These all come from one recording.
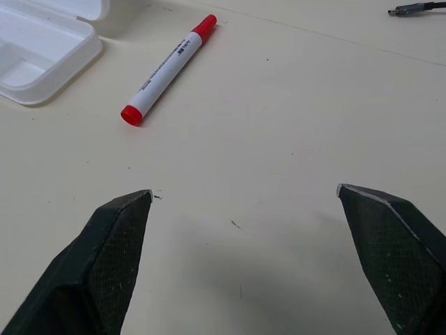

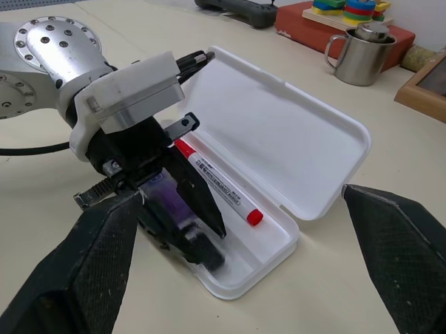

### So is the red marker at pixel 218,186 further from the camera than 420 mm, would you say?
No

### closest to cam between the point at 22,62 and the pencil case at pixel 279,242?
point at 22,62

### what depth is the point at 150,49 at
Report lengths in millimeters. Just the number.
509

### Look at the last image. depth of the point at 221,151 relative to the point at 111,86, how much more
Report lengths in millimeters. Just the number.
154

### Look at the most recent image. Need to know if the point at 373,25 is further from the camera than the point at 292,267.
Yes

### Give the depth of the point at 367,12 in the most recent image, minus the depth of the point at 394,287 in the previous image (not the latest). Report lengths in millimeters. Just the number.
433

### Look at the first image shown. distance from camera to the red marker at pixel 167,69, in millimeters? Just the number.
198

